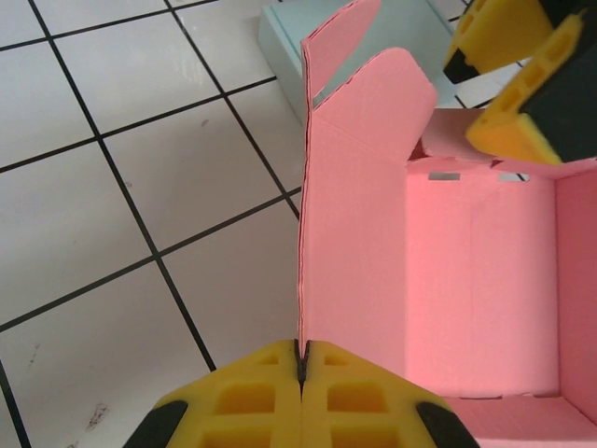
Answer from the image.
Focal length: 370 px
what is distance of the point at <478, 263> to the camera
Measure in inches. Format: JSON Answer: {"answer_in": 8.7}
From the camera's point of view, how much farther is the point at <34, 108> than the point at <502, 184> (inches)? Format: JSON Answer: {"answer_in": 1.8}
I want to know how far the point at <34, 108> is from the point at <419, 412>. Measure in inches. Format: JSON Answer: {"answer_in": 12.3}
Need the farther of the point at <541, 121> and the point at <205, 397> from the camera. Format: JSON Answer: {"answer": "point at <541, 121>"}
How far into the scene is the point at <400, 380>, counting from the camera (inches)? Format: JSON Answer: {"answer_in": 2.8}
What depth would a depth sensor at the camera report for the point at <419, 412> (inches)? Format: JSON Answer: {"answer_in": 2.4}
